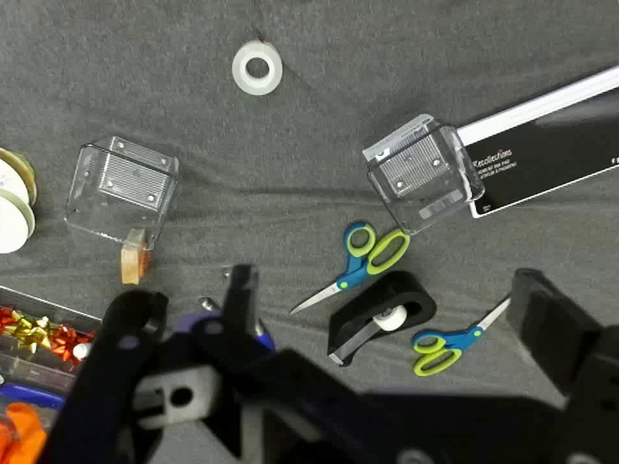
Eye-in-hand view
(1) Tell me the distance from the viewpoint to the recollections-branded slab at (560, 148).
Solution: ~23.2 inches
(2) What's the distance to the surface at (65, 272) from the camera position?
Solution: ~25.0 inches
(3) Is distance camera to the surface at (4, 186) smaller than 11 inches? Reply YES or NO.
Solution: NO
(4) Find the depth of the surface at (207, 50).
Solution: ~19.8 inches
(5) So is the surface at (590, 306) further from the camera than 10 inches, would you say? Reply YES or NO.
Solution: YES
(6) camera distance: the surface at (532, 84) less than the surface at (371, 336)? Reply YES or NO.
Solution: YES
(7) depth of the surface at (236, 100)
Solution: ~21.0 inches
